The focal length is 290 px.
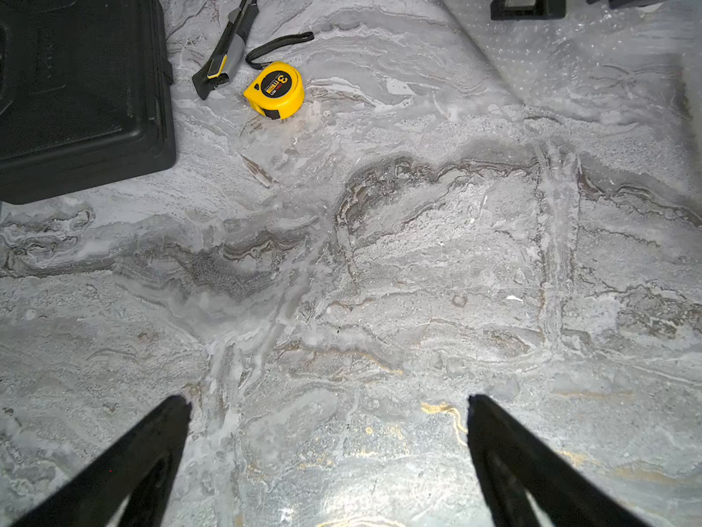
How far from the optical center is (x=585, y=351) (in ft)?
0.93

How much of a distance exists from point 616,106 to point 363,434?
0.42 meters

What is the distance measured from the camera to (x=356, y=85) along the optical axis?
343 millimetres

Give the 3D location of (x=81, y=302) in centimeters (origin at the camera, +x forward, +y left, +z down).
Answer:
(28.7, 27.9, 3.8)

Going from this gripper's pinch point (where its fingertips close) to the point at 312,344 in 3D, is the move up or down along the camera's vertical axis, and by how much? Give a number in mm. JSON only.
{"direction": "down", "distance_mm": 25}

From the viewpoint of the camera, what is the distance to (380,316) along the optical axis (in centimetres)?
28.6

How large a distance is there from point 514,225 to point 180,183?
1.176ft

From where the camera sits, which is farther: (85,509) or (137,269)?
(137,269)

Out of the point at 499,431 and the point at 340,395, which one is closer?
the point at 499,431

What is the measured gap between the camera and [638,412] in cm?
27.2

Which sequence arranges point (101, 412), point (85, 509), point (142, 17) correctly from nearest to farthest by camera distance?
point (85, 509)
point (101, 412)
point (142, 17)

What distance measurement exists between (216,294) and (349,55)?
30.5cm

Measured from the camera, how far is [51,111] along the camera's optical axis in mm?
261

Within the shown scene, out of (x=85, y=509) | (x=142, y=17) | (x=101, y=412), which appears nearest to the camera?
(x=85, y=509)

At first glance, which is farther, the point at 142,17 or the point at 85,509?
the point at 142,17

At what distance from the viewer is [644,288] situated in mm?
295

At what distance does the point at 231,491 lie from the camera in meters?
0.25

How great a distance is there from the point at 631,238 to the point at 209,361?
1.389ft

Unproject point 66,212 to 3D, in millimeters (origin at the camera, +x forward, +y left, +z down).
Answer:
(308, 323, -54)

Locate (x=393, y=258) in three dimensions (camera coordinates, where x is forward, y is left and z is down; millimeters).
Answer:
(299, -42, -6)

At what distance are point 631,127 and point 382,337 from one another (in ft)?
1.12

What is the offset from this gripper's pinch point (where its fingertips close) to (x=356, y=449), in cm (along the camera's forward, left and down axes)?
(16.4, -1.0, 10.3)

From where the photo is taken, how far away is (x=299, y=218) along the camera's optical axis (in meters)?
0.31

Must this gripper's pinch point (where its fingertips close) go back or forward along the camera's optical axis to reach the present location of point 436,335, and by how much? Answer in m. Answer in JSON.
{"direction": "forward", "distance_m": 0.186}

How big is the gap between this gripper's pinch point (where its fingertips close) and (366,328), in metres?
0.19

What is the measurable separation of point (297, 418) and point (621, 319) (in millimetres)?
306

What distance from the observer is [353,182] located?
1.039 feet
